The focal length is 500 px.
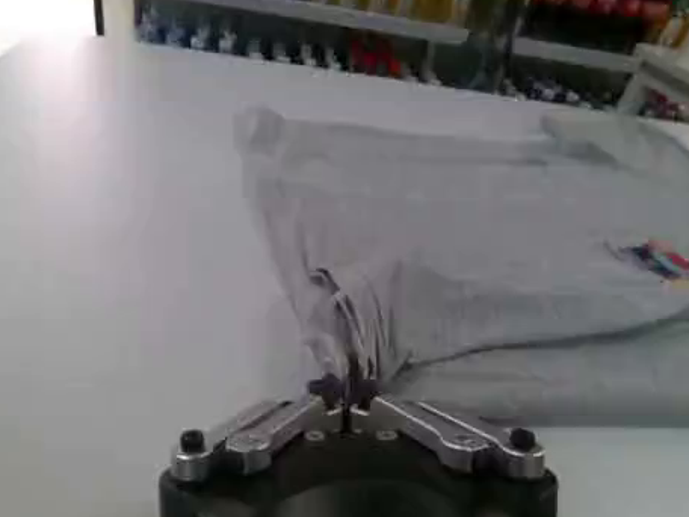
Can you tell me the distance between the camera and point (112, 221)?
29.3 cm

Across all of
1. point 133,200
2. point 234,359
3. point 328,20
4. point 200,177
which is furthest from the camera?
point 328,20

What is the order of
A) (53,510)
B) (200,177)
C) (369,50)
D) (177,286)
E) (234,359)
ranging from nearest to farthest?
(53,510)
(234,359)
(177,286)
(200,177)
(369,50)

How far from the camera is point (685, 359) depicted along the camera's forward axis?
0.291 m

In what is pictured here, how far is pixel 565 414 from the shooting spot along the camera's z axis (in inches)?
9.24

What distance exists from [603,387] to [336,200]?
0.201m

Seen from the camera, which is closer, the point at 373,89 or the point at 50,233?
the point at 50,233

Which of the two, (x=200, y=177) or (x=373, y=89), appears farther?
(x=373, y=89)

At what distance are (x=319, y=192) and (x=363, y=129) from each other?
133mm

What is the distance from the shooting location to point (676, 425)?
0.255m

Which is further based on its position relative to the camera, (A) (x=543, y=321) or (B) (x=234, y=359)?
(A) (x=543, y=321)

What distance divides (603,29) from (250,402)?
62.48 inches

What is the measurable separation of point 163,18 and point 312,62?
45.5 cm

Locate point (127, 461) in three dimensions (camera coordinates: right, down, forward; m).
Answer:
(-0.082, 0.076, 0.181)

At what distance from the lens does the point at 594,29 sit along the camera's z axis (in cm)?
142.1

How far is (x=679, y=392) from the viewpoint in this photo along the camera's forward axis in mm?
263

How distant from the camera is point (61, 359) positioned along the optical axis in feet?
0.685

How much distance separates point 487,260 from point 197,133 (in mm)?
251

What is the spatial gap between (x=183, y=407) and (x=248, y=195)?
0.177 meters

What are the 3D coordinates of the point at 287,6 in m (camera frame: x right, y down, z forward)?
(-0.140, -0.614, 1.213)

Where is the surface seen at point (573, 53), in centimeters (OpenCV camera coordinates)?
(61.4, -55.2, 138.9)

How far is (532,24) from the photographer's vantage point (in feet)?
4.558

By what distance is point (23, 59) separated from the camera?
1.510 feet
